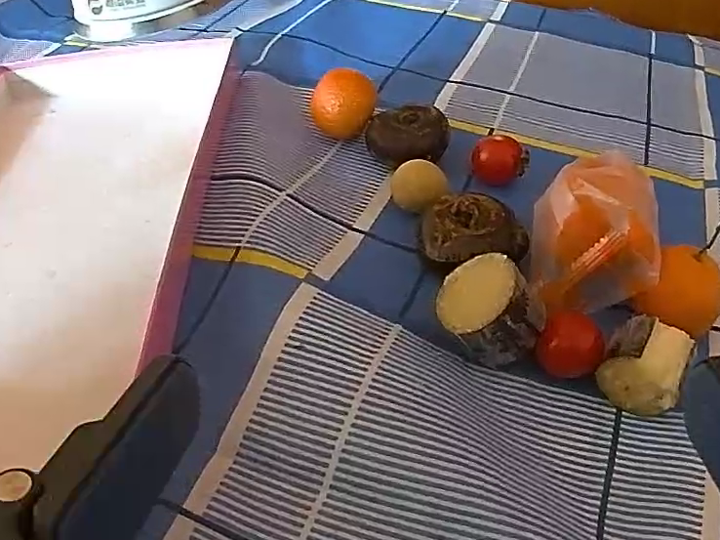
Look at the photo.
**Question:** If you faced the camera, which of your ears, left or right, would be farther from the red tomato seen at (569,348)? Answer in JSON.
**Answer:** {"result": "right"}

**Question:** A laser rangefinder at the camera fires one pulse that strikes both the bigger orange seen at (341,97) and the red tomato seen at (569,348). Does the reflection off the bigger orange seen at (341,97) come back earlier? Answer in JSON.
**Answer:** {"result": "no"}

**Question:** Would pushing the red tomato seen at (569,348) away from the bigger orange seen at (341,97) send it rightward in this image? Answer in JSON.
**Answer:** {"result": "yes"}

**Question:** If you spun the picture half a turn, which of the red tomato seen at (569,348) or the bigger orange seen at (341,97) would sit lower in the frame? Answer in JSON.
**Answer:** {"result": "the bigger orange"}

